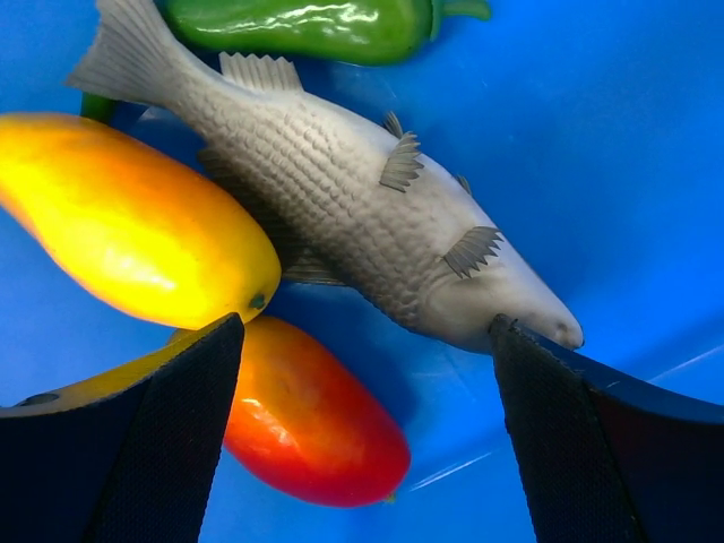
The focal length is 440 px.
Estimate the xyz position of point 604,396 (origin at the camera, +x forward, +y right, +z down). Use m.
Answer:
(0.077, 0.043, 0.024)

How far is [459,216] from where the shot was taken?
15.2 cm

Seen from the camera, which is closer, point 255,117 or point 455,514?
point 255,117

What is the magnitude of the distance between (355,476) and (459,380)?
0.064 meters

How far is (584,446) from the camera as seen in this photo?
85mm

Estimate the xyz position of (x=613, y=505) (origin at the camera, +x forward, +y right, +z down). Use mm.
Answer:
(74, 44, 43)

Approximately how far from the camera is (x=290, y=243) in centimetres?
17.6

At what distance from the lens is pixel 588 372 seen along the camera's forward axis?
0.299 ft

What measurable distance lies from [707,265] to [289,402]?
0.176 m

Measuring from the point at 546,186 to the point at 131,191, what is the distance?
15.1 centimetres

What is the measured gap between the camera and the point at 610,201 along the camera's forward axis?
172mm

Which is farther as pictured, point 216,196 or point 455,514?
point 455,514

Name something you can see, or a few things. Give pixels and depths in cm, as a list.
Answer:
- yellow-orange fruit [125,225]: 13.8 cm
- grey fish [339,215]: 15.5 cm
- green pepper [306,28]: 14.8 cm
- orange-red tomato [311,419]: 16.7 cm

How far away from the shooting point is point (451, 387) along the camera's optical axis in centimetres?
20.3

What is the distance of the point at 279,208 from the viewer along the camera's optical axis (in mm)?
163

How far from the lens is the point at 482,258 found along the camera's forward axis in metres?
0.149

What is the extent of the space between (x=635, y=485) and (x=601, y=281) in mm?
128
